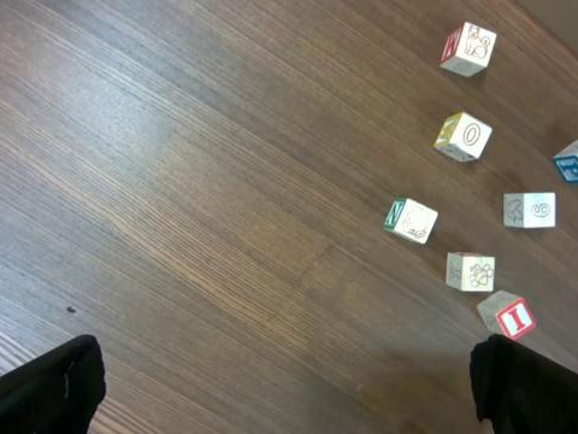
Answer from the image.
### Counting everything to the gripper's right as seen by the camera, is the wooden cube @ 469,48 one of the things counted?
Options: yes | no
yes

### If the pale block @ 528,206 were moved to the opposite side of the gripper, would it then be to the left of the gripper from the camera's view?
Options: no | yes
yes

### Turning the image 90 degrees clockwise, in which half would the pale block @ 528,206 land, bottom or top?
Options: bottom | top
bottom

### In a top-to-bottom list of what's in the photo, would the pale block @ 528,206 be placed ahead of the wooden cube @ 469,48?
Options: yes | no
no

